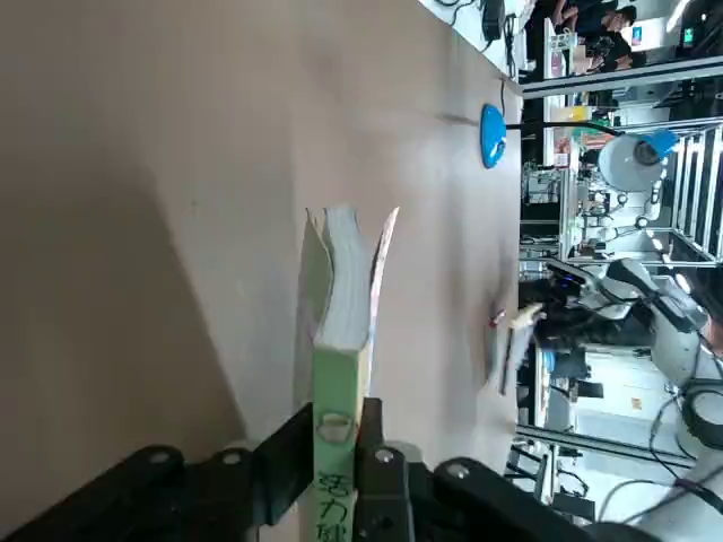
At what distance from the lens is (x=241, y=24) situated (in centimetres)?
29.8

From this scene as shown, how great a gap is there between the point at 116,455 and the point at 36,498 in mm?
38

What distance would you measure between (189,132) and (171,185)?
0.036 meters

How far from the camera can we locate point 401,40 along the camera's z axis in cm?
54.3

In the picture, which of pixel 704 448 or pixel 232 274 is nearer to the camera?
pixel 232 274

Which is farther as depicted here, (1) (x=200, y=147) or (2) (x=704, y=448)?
(2) (x=704, y=448)

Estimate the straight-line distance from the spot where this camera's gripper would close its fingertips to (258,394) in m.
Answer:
0.187

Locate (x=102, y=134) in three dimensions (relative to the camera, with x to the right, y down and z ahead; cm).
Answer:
(-13.1, -7.1, 21.7)

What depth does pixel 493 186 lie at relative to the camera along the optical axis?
3.485 feet

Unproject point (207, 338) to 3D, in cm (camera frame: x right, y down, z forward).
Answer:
(-10.1, 3.9, 28.2)

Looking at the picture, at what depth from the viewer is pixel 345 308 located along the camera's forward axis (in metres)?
0.129

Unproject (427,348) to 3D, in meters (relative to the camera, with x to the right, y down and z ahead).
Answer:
(0.098, 0.109, 0.674)

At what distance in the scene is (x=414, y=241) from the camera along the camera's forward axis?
23.87 inches

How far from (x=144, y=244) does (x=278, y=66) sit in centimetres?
18.2

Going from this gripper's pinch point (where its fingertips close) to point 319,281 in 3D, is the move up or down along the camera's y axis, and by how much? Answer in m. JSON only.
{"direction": "up", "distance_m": 0.049}

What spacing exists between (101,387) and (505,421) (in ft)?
4.470

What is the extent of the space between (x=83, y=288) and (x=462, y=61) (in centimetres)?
76.8

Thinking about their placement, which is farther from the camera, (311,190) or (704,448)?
(704,448)

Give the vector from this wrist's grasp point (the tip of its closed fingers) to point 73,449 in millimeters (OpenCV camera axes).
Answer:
(-133, 33, 55)

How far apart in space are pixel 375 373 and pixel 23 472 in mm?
363

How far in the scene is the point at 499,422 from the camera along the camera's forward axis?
1.279 meters

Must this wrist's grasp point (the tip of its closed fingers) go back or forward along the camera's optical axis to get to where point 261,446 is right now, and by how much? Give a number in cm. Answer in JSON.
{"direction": "back", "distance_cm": 4.4}

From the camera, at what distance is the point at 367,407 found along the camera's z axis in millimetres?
139

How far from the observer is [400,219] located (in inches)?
22.15

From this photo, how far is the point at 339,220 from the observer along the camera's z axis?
6.80 inches

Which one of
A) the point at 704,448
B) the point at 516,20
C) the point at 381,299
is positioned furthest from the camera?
the point at 516,20

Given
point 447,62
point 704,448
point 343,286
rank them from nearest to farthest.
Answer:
1. point 343,286
2. point 447,62
3. point 704,448
